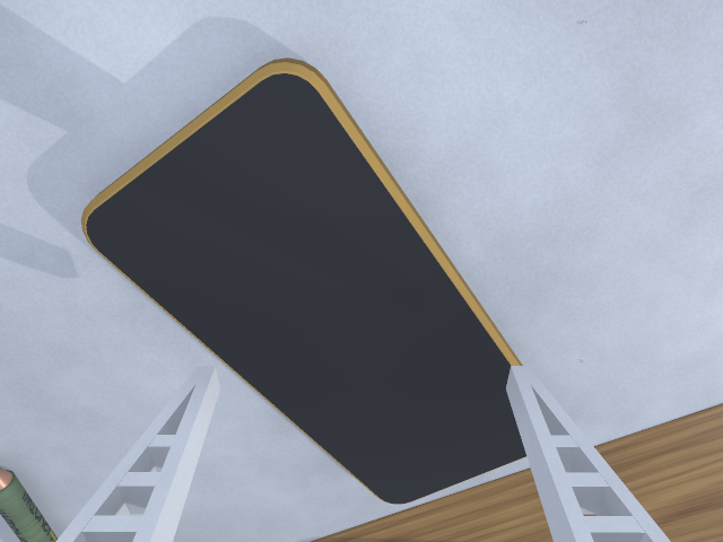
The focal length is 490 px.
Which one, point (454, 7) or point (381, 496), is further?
point (381, 496)

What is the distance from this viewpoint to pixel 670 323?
6.18 inches

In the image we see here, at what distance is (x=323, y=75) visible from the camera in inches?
4.53

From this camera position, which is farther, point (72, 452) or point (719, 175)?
point (72, 452)

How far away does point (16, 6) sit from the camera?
107 millimetres

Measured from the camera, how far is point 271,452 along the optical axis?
190 mm

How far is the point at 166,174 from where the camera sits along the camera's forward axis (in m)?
0.119

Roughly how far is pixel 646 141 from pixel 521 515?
0.165 meters

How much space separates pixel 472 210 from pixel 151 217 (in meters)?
0.084

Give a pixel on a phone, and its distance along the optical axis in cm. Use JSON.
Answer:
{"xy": [316, 283], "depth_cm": 13.7}

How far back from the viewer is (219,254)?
0.132 m

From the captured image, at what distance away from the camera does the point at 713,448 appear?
19.1cm

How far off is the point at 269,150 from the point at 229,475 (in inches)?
5.52

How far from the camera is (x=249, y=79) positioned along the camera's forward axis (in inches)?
4.28

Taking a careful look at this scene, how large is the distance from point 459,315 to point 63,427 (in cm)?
14.9

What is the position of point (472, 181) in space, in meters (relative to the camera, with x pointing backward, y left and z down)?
(-0.130, -0.029, -0.024)

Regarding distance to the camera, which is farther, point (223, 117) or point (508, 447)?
point (508, 447)

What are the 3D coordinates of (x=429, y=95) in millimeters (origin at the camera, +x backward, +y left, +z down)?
(-118, -16, -42)
